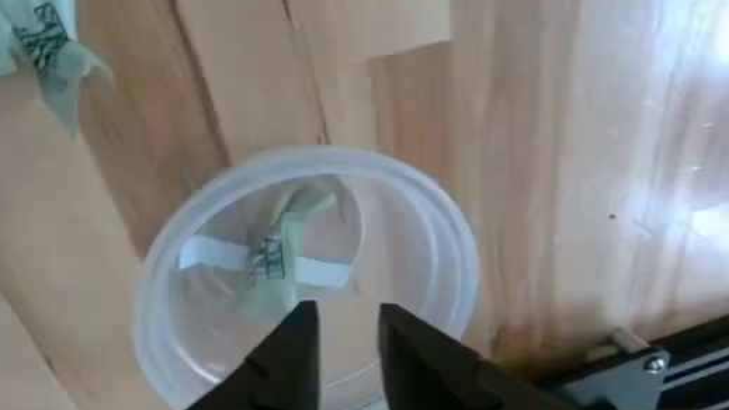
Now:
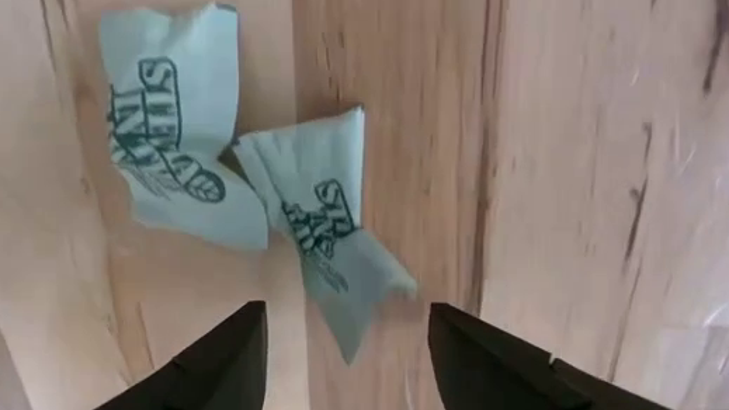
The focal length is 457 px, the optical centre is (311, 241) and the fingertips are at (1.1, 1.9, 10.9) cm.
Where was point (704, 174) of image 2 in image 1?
out of view
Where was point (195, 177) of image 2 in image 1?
out of view
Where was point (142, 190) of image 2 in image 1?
out of view
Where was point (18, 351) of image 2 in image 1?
out of view
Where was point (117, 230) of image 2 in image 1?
out of view
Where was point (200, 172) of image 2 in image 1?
out of view
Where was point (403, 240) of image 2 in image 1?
[114, 45]
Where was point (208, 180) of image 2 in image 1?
out of view
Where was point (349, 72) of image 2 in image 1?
out of view
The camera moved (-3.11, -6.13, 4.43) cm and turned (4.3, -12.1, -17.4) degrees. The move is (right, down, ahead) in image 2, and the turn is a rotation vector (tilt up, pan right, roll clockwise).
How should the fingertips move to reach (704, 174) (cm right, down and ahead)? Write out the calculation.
In image 1: out of view, so can't triangulate
Depth by eye ≈ 9.1 cm
Right of the camera = (x - centre x) · depth / focal length = (704 - 311) · 9.1 / 457 = 7.8 cm
Down from the camera = (y - centre y) · depth / focal length = (174 - 241) · 9.1 / 457 = -1.3 cm
Offset = (right, down, depth) - fingertips = (7.8, -1.3, 9.1) - (1.1, 1.9, 10.9) = (6.7, -3.2, -1.8) cm
Between the fingers? no
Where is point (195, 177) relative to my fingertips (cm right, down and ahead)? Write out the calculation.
In image 1: out of view, so can't triangulate
Depth by eye ≈ 9.2 cm
Right of the camera = (x - centre x) · depth / focal length = (195 - 311) · 9.2 / 457 = -2.3 cm
Down from the camera = (y - centre y) · depth / focal length = (177 - 241) · 9.2 / 457 = -1.3 cm
Offset = (right, down, depth) - fingertips = (-2.3, -1.3, 9.2) - (1.1, 1.9, 10.9) = (-3.4, -3.2, -1.7) cm
Between the fingers? no
